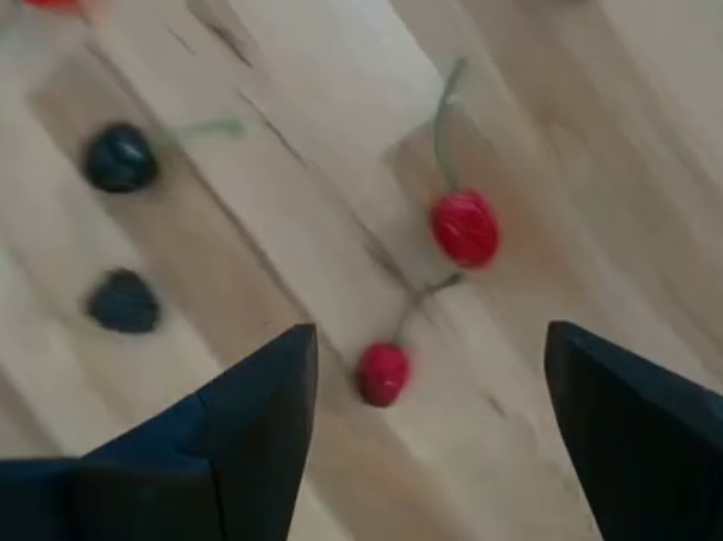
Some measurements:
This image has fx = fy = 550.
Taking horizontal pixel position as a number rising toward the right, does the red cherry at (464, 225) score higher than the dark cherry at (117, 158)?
yes

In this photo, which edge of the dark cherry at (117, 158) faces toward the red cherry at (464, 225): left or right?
right

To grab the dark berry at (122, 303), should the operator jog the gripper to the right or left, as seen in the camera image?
left

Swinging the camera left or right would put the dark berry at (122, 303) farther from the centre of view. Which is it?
right

